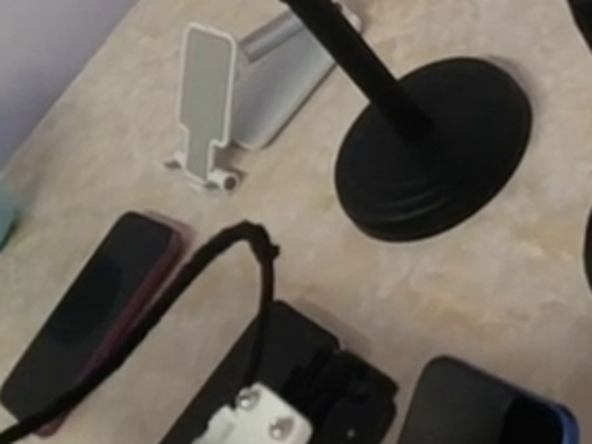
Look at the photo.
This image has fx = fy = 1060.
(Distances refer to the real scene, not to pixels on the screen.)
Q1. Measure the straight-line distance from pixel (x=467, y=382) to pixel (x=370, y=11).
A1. about 36.9 cm

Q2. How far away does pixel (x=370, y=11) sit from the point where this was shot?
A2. about 67.6 cm

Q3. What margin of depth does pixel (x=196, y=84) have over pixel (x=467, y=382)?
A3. about 29.5 cm

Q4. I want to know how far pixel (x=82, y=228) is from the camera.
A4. about 72.8 cm

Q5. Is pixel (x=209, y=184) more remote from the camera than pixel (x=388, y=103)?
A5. yes

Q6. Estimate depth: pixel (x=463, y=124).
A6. about 52.8 cm

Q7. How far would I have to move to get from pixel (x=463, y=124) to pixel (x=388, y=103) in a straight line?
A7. about 3.9 cm

